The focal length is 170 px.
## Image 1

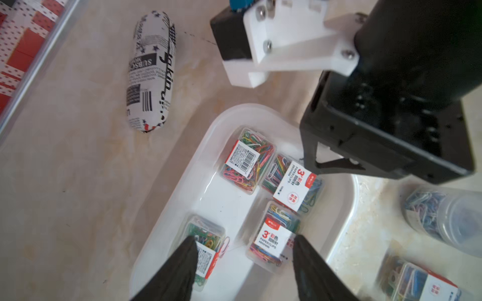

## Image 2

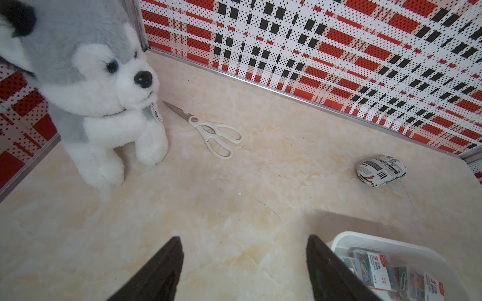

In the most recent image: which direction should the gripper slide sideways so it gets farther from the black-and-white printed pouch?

left

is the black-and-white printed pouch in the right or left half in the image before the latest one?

left

